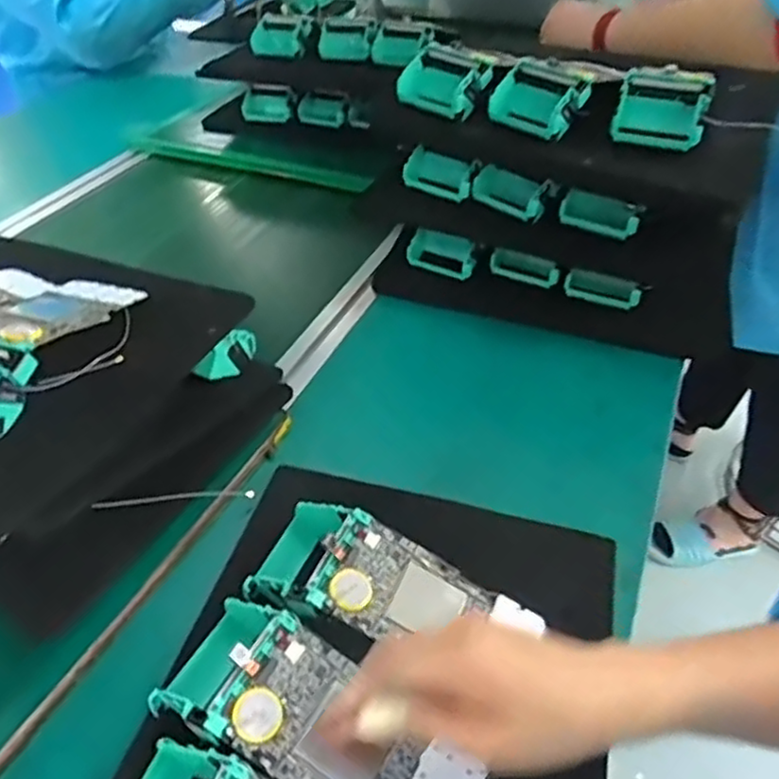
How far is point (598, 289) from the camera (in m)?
0.647
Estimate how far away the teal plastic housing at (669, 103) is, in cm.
57.3
